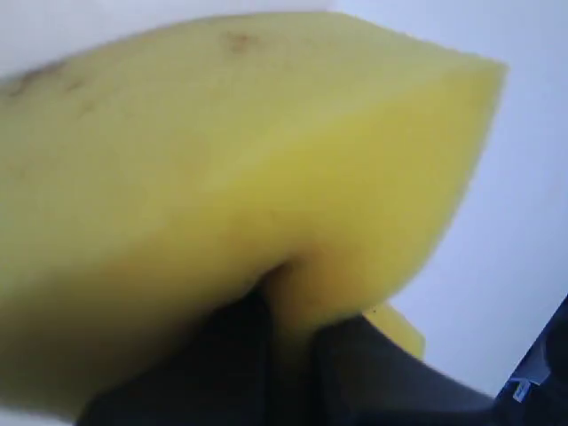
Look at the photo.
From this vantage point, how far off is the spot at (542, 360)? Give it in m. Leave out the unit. 0.433
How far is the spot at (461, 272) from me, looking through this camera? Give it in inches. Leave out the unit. 10.4
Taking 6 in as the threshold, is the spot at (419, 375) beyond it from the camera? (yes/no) No.
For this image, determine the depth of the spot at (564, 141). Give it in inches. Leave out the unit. 9.6
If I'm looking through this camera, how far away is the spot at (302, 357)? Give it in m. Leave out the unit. 0.081
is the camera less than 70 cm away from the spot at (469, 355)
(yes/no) Yes.
